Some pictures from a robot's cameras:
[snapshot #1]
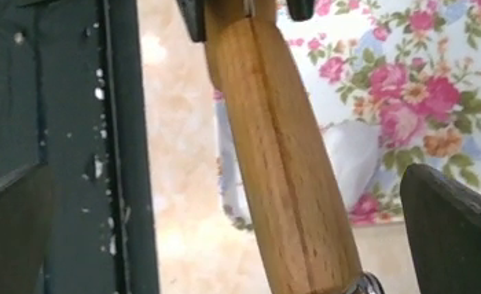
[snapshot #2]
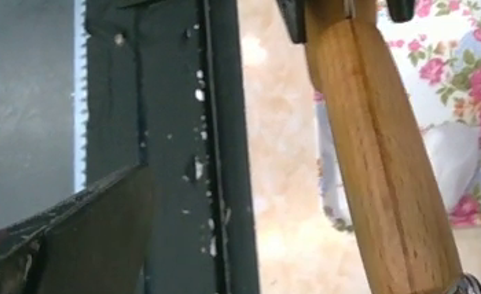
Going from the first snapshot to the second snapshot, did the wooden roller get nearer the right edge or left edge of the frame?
right edge
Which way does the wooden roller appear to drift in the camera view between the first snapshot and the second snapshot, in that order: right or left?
right
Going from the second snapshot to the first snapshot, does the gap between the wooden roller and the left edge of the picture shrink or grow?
shrink
